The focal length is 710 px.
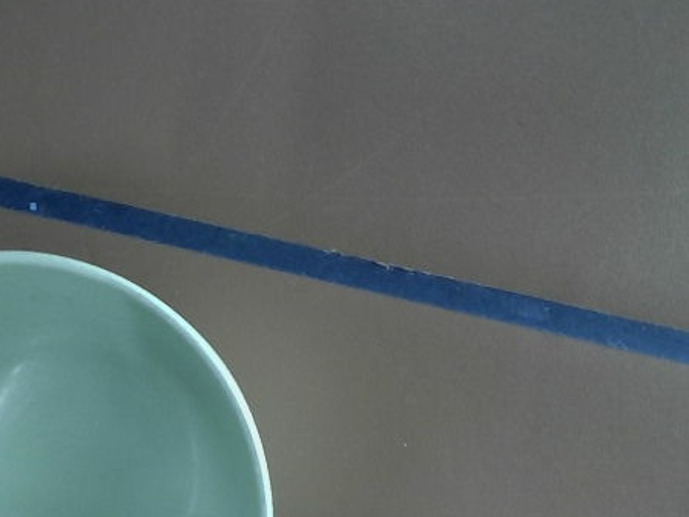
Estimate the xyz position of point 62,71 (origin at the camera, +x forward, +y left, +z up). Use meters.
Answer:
(0.233, 0.093, 0.062)

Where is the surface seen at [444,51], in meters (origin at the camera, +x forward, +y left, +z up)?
(0.229, -0.032, 0.066)

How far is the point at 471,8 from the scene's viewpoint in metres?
0.229

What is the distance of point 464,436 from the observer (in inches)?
8.98

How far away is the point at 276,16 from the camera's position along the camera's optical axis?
23.1cm

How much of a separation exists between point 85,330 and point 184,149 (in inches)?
2.60

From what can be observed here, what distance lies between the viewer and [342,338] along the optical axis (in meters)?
0.229

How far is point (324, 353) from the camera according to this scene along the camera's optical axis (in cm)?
23.0

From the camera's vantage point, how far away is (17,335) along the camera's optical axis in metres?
0.209

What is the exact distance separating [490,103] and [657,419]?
113mm

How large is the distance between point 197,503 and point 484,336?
0.104 m

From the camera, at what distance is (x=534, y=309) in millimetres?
227

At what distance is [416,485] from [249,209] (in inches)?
4.12

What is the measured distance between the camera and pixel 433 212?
22.9 cm

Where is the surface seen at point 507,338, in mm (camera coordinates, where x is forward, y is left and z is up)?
(228, -52, -26)

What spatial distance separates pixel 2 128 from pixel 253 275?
0.098 metres

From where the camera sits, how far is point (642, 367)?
0.226 meters

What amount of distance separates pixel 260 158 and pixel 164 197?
0.034 metres
